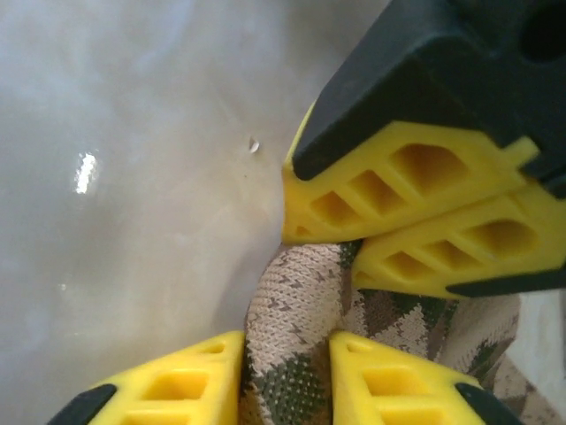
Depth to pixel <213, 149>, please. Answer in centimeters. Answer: Approx. 9.7 centimeters.
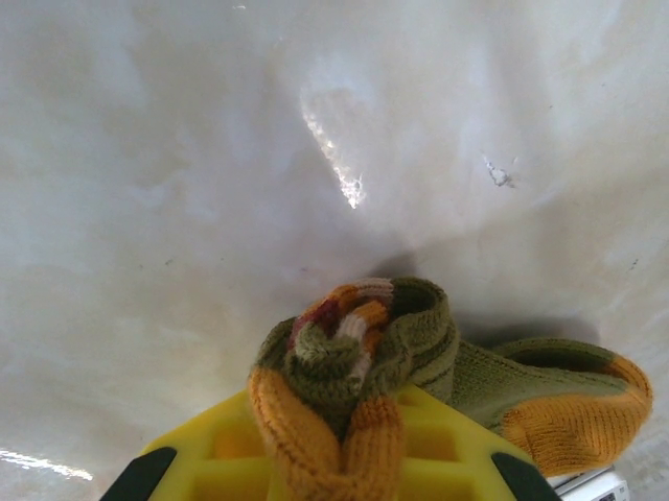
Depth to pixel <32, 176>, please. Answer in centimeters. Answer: Approx. 6.0 centimeters.
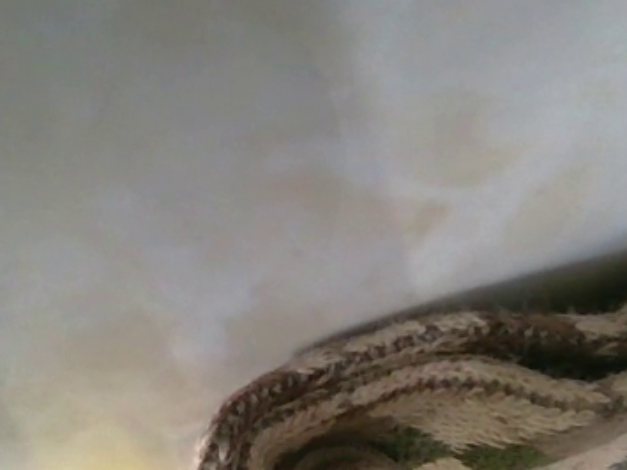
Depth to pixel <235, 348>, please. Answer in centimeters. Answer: Approx. 6.7 centimeters.
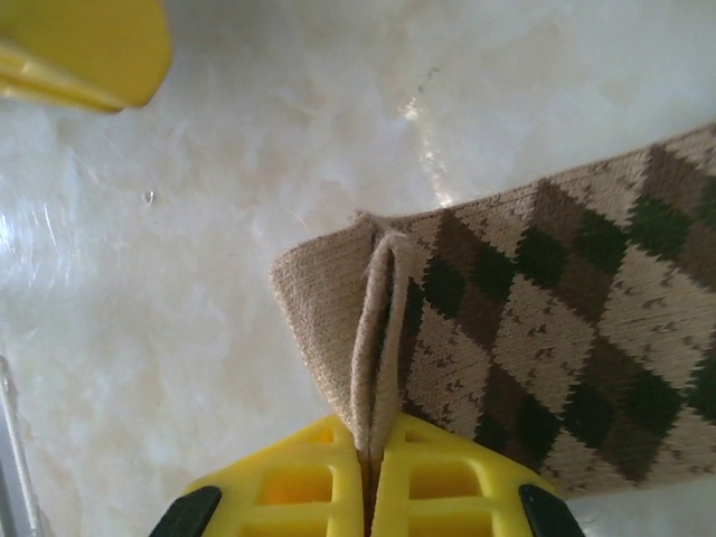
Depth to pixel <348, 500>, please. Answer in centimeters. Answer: Approx. 6.1 centimeters.
